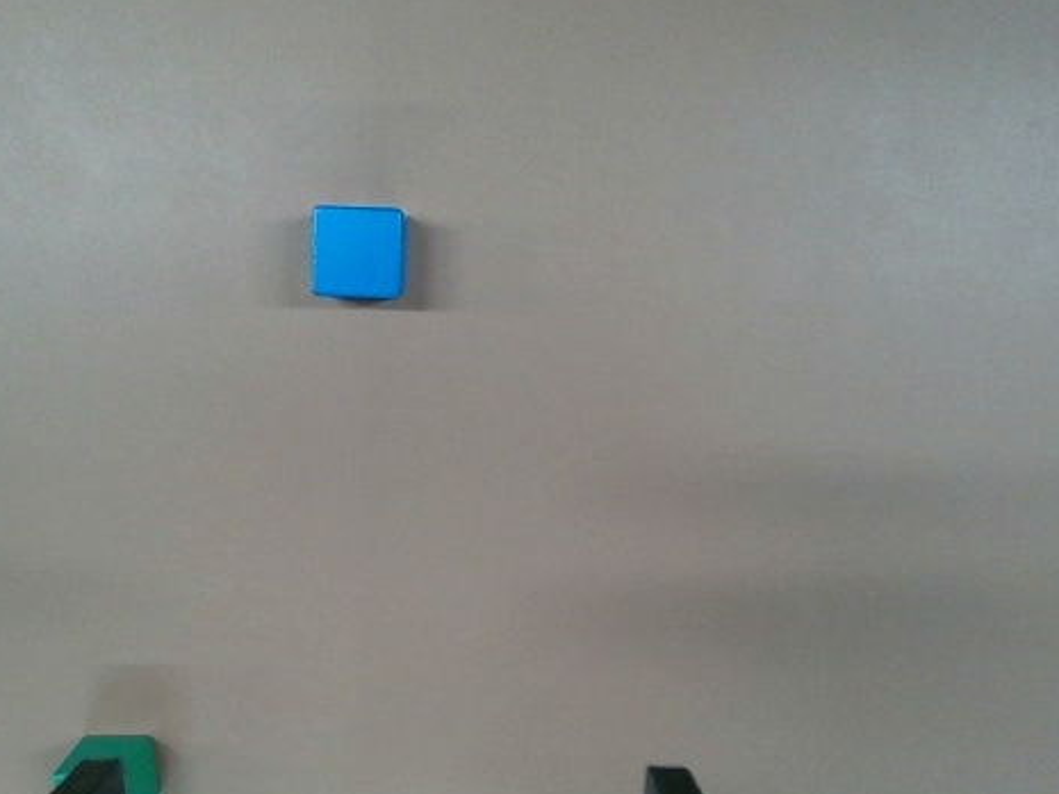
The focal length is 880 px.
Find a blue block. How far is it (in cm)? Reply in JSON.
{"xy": [358, 237], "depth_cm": 48.2}
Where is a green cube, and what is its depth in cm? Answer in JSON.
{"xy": [140, 742], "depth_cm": 60.1}
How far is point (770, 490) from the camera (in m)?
0.56
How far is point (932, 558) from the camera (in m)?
0.57
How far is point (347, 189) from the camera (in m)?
0.53
